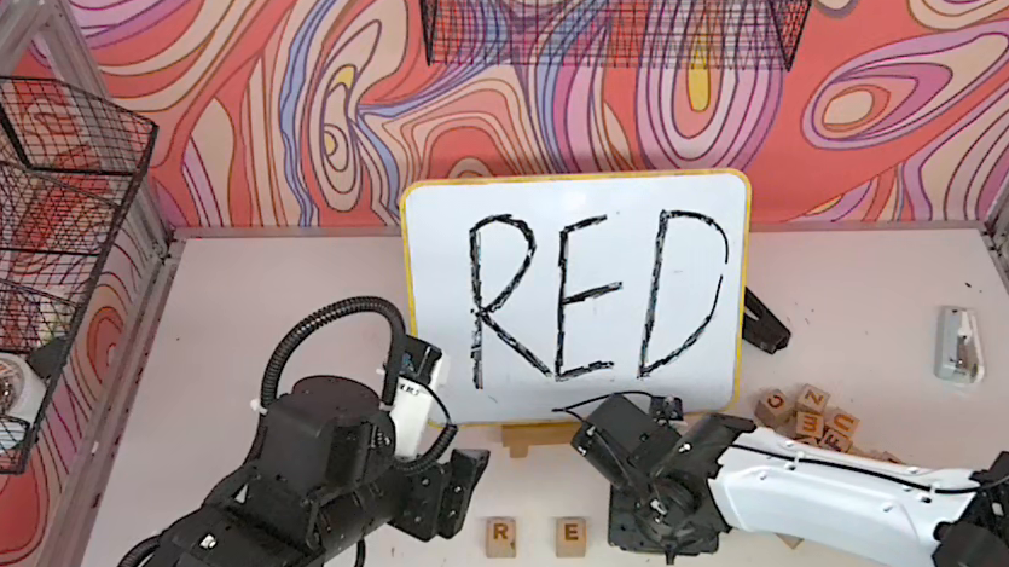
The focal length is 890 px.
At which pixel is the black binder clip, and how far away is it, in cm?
(764, 327), 109.6 cm
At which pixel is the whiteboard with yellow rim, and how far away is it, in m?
(533, 298), 0.912 m
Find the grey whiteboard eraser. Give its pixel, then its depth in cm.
(960, 335), 108.6 cm
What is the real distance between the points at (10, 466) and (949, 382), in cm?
97.6
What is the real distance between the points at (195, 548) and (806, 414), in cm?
70.0
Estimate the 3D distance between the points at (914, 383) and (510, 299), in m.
0.511
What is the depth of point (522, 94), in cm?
110.7
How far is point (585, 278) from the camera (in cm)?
90.3
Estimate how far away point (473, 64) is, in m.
1.084
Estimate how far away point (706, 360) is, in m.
0.944
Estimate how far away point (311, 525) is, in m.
0.545
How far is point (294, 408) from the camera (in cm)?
54.2
